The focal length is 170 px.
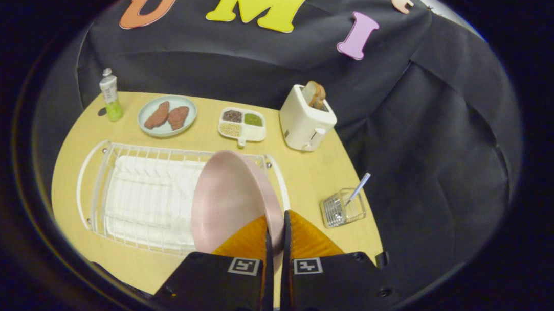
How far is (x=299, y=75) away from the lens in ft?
2.085

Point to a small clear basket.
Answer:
[341, 210]

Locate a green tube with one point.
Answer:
(110,95)

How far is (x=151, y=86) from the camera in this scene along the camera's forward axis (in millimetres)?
495

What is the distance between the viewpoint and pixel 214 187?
245 millimetres

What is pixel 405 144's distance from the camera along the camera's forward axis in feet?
2.227

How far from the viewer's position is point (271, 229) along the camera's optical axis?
0.111 m

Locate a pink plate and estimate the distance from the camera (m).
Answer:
(227, 196), 0.228 m

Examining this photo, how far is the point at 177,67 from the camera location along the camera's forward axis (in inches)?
18.73

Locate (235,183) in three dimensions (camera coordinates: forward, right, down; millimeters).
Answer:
(221, -58, 45)

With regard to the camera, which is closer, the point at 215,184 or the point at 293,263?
the point at 293,263

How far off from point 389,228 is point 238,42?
4.174 feet

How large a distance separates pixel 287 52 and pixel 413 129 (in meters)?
0.756

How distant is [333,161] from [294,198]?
245 millimetres

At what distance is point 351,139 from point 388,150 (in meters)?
0.318

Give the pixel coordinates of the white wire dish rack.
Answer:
(148, 199)

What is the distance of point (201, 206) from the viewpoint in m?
0.246

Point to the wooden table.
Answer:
(307, 173)

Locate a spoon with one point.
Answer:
(359, 188)

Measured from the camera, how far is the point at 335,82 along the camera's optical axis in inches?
27.21

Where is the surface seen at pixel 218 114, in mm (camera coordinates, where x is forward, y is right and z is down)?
(573, -219, -176)

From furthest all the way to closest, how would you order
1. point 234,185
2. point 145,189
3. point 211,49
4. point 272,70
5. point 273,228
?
point 272,70 > point 211,49 > point 145,189 > point 234,185 > point 273,228
